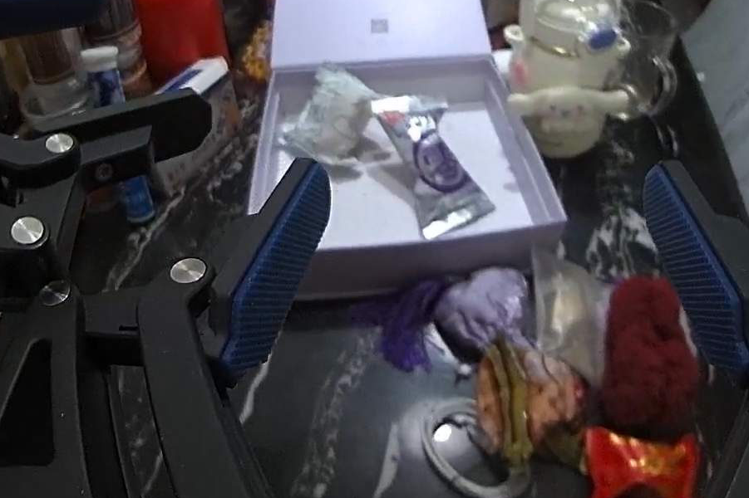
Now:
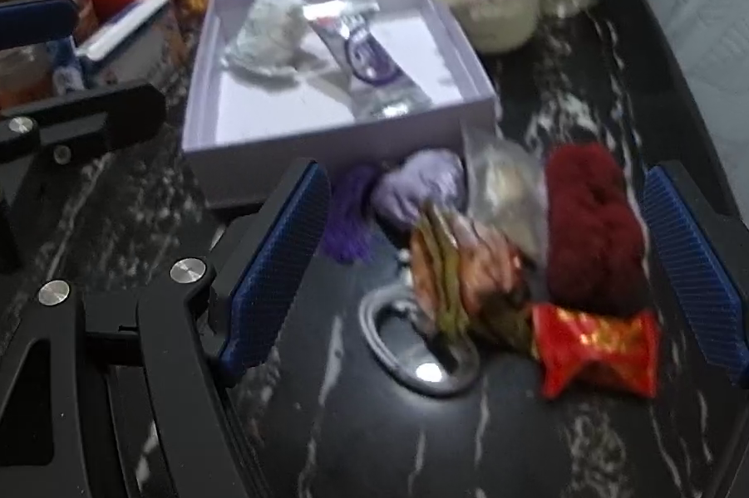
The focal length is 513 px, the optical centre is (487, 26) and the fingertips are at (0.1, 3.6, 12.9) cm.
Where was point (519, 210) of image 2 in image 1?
[581, 335]
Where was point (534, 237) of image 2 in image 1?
[591, 360]
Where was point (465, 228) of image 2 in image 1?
[536, 363]
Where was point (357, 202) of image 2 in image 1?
[421, 314]
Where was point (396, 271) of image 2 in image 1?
[456, 383]
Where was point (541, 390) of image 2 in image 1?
out of view
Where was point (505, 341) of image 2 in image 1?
[557, 458]
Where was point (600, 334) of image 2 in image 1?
[647, 459]
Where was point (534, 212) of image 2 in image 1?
[593, 335]
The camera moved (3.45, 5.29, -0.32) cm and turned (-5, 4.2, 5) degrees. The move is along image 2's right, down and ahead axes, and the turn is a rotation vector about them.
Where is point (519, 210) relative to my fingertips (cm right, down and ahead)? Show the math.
Same point in image 1: (581, 335)
Lens distortion: too large to triangulate
Depth by eye ≈ 30.3 cm
Right of the camera ≈ 2.0 cm
Down from the camera ≈ 11.4 cm
From the fingertips = (right, down, depth) - fingertips = (2.0, 11.4, 30.3) - (0.1, 3.6, 12.9) = (1.9, 7.8, 17.4) cm
Between the fingers? no
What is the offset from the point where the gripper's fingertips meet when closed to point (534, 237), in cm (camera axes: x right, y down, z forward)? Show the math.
Same point in image 1: (591, 360)
Lens distortion: too large to triangulate
Depth by eye ≈ 30.2 cm
Right of the camera ≈ 2.9 cm
Down from the camera ≈ 13.3 cm
From the fingertips = (right, down, depth) - fingertips = (2.9, 13.3, 30.2) - (0.1, 3.6, 12.9) = (2.8, 9.7, 17.3) cm
Between the fingers? no
